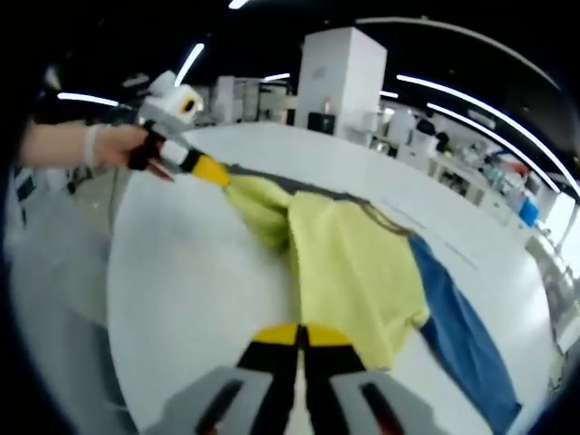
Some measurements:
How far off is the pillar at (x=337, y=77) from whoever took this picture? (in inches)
Looks like 79.7 in.
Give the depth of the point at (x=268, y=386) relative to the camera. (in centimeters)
Somewhere near 4.9 cm.
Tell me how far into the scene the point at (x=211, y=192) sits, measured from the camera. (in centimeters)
The camera is 38.1 cm from the point at (x=211, y=192).
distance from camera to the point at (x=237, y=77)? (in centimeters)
386.8 cm, roughly.
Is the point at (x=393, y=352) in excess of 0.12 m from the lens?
Yes
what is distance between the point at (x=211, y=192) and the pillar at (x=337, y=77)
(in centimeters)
roughly 284.8 cm
